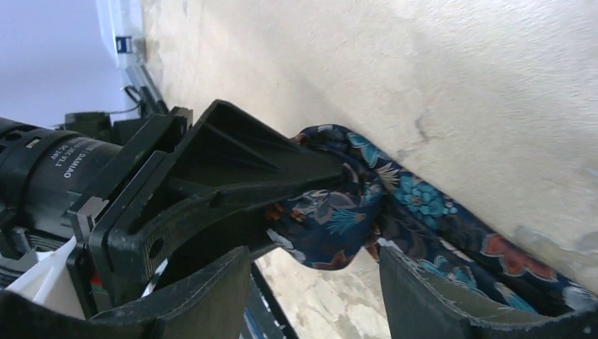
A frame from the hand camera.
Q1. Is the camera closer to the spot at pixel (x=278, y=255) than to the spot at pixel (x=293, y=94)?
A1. no

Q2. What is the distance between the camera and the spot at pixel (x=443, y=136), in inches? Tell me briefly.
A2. 6.5 inches.

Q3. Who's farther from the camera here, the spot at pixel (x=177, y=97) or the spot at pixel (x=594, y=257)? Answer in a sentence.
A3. The spot at pixel (x=177, y=97), it's more distant.

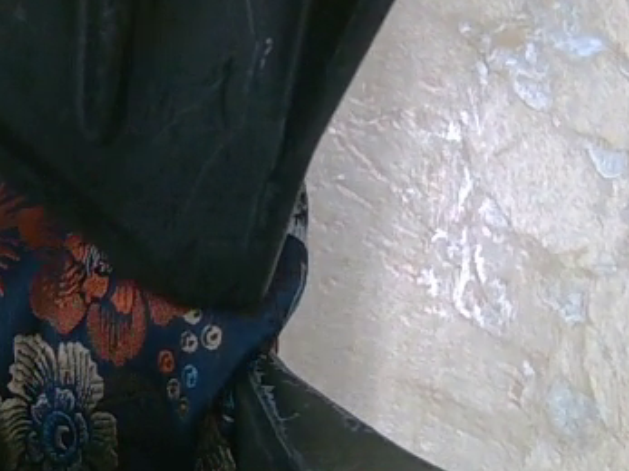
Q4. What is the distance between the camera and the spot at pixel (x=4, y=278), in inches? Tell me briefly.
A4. 4.2 inches.

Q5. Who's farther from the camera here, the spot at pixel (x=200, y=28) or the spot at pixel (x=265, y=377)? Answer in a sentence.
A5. The spot at pixel (x=265, y=377), it's more distant.

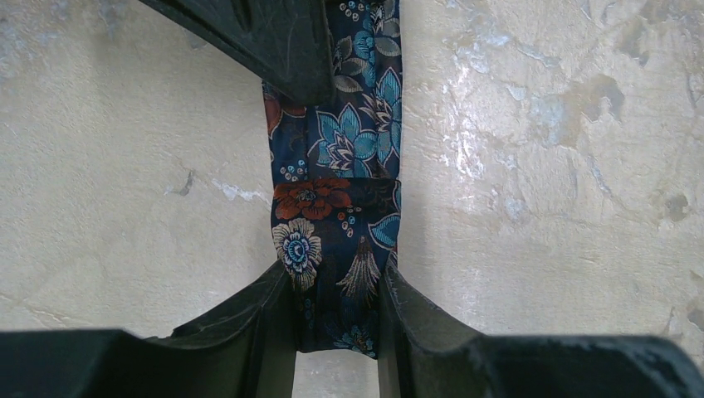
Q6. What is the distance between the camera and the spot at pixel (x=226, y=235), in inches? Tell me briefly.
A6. 6.4 inches.

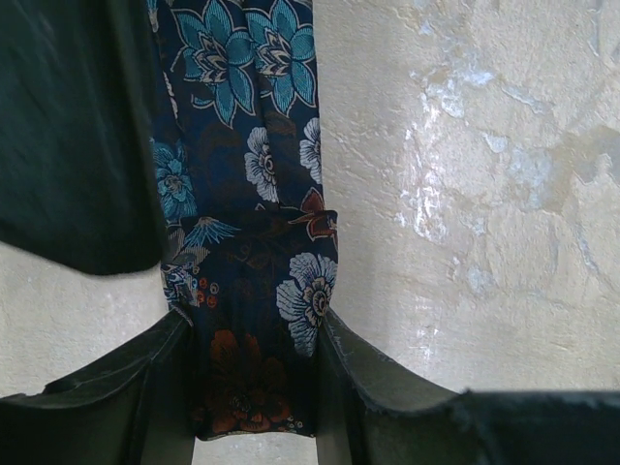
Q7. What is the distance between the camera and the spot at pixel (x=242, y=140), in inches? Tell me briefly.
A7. 5.9 inches.

